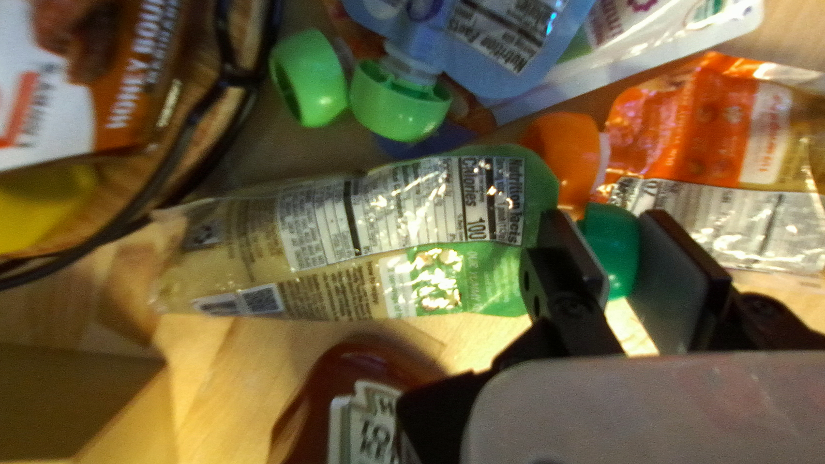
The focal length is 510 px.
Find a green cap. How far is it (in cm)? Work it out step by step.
Pixel: (307, 72)
Edges: (288, 36), (332, 120)
Apparent span = √((332 - 288)² + (120 - 36)²) = 95 px
Actual span ≈ 2.9 cm
Distance = focal length · actual span / apparent span = 510 · 2.9 / 95 = 15.6 cm
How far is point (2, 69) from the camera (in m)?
0.096
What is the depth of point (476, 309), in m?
0.182
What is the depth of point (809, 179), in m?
0.164
